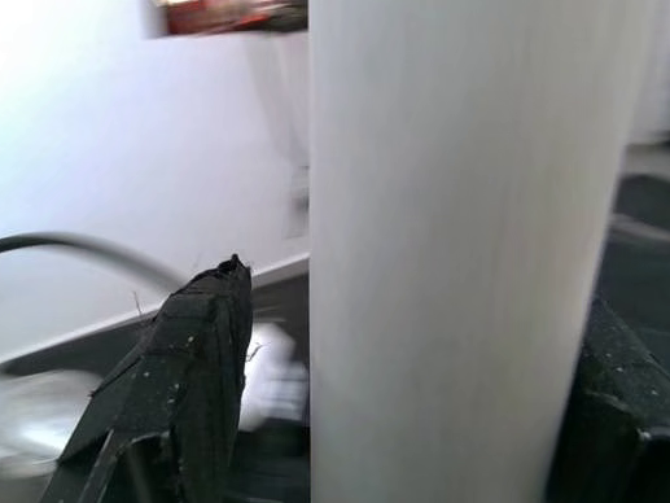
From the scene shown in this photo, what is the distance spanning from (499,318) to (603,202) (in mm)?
17

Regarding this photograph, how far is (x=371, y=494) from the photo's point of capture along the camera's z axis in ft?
0.237

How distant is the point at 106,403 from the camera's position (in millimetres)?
65

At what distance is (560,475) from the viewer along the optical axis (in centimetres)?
7.2

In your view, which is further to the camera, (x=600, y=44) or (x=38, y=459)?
(x=38, y=459)

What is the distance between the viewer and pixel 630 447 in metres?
0.062

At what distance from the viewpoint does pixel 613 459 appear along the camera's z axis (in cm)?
6.5

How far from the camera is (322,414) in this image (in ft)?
0.242

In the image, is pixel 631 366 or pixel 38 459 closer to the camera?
pixel 631 366

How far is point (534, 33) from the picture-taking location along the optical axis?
0.046 meters

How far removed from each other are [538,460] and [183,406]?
0.150 ft

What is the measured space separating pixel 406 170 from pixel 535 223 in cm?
1.4

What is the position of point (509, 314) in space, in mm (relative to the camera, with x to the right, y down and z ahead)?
(19, 7, 58)

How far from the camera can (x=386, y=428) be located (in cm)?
6.6

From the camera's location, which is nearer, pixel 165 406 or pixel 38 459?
pixel 165 406

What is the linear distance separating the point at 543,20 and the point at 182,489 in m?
0.064

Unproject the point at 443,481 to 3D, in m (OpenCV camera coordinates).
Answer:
(0.013, 0.028, 0.067)

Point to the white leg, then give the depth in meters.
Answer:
(465, 228), 0.055 meters
